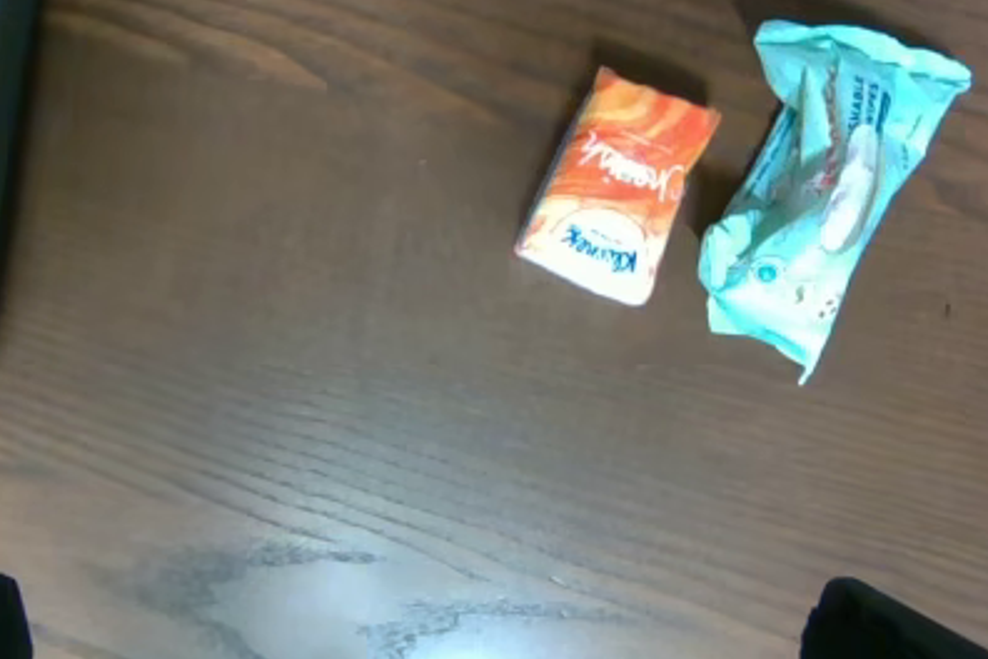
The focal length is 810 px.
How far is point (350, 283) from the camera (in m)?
0.330
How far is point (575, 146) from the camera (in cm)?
28.9
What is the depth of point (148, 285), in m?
0.338
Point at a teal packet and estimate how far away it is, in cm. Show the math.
Position in the image: (864, 88)
Edge pixels: (714, 329), (877, 34)
Apparent span = √((877 − 714)² + (329 − 34)²) = 337 px
Actual span ≈ 11.6 cm
Distance = focal length × actual span ÷ apparent span = 810 × 11.6 ÷ 337 = 27.9 cm
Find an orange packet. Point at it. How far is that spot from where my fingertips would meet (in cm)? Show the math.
Where the fingertips would meet: pixel (405, 622), depth ≈ 9.5 cm
Orange packet: pixel (597, 230), depth ≈ 28.8 cm
Ahead = object depth − fingertip depth = 28.8 − 9.5 = 19.3 cm
Right of the fingertips ≈ 6.6 cm
Down from the fingertips ≈ -7.1 cm
Straight-line distance = √(ahead² + right² + down²) = √(19.3² + 6.6² + (-7.1)²) = 21.6 cm
